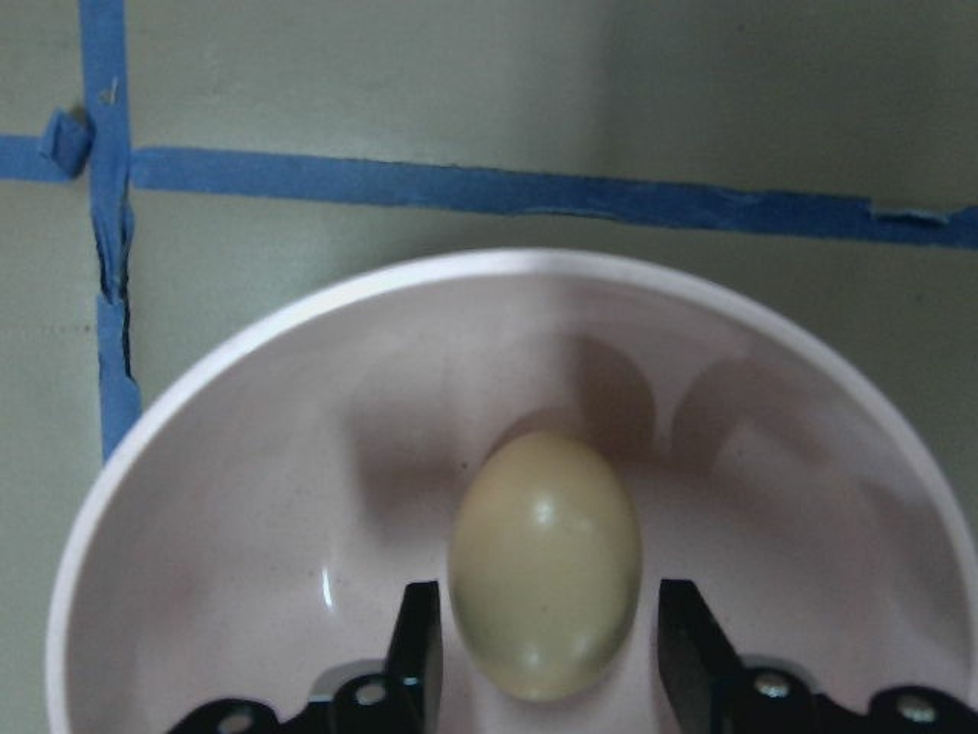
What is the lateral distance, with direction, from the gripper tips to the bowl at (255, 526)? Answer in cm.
For the bowl at (255, 526): 6.4 centimetres left.
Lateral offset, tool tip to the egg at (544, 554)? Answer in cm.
My estimate is 0.2 centimetres left.
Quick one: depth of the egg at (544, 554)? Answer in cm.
About 14.2 centimetres.
